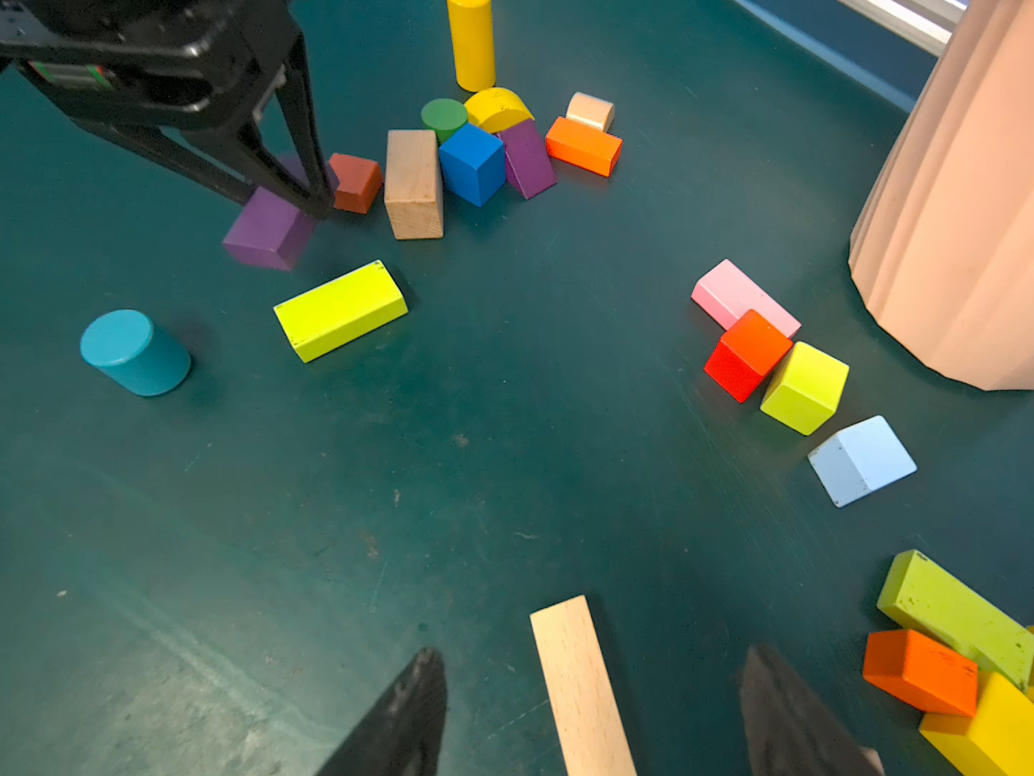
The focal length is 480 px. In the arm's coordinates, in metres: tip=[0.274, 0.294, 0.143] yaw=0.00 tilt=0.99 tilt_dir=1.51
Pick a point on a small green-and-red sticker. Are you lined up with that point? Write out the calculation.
Small green-and-red sticker: at (69, 73)
Going straight down, the gripper lands at: (557, 691)
Gap right in the image ~ -0.183 m
Gap up in the image ~ 0.170 m
Image right, in the arm's axes = (cos(yaw), sin(yaw)) = (cos(0.00), sin(0.00)) = (1.000, 0.000)
Image up, in the arm's axes = (-sin(yaw), cos(yaw)) = (0.000, 1.000)
Move = gap right * image right + gap up * image up = -0.183 * (1.000, 0.000) + 0.170 * (0.000, 1.000) = (-0.183, 0.170) m
Target = tip + move = (0.274, 0.294) + (-0.183, 0.170) = (0.091, 0.464) m
Length of the move = sqrt((-0.183)**2 + 0.170**2) = 0.250 m
Lined up (within 0.02 m)? 0.250 >= 0.02, so no
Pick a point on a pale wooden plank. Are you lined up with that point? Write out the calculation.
Pale wooden plank: at (585, 715)
Going straight down, the gripper lands at: (557, 691)
Gap right in the image ~ 0.011 m
Gap up in the image ~ -0.008 m
Image right, in the arm's axes = (cos(yaw), sin(yaw)) = (cos(0.00), sin(0.00)) = (1.000, 0.000)
Image up, in the arm's axes = (-sin(yaw), cos(yaw)) = (0.000, 1.000)
Move = gap right * image right + gap up * image up = 0.011 * (1.000, 0.000) + (-0.008) * (0.000, 1.000) = (0.011, -0.008) m
Target = tip + move = (0.274, 0.294) + (0.011, -0.008) = (0.285, 0.286) m
Length of the move = sqrt(0.011**2 + (-0.008)**2) = 0.014 m
Lined up (within 0.02 m)? 0.014 < 0.02, so yes
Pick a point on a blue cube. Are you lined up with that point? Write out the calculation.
Blue cube: at (474, 163)
Going straight down, the gripper lands at: (557, 691)
Gap right in the image ~ -0.064 m
Gap up in the image ~ 0.269 m
Image right, in the arm's axes = (cos(yaw), sin(yaw)) = (cos(0.00), sin(0.00)) = (1.000, 0.000)
Image up, in the arm's axes = (-sin(yaw), cos(yaw)) = (0.000, 1.000)
Move = gap right * image right + gap up * image up = -0.064 * (1.000, 0.000) + 0.269 * (0.000, 1.000) = (-0.064, 0.269) m
Target = tip + move = (0.274, 0.294) + (-0.064, 0.269) = (0.210, 0.563) m
Length of the move = sqrt((-0.064)**2 + 0.269**2) = 0.277 m
Lined up (within 0.02 m)? 0.277 >= 0.02, so no
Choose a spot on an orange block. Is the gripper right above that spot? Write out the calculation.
Orange block: at (582, 145)
Going straight down, the gripper lands at: (557, 691)
Gap right in the image ~ 0.004 m
Gap up in the image ~ 0.318 m
Image right, in the arm's axes = (cos(yaw), sin(yaw)) = (cos(0.00), sin(0.00)) = (1.000, 0.000)
Image up, in the arm's axes = (-sin(yaw), cos(yaw)) = (0.000, 1.000)
Move = gap right * image right + gap up * image up = 0.004 * (1.000, 0.000) + 0.318 * (0.000, 1.000) = (0.004, 0.318) m
Target = tip + move = (0.274, 0.294) + (0.004, 0.318) = (0.278, 0.612) m
Length of the move = sqrt(0.004**2 + 0.318**2) = 0.318 m
Lined up (within 0.02 m)? 0.318 >= 0.02, so no
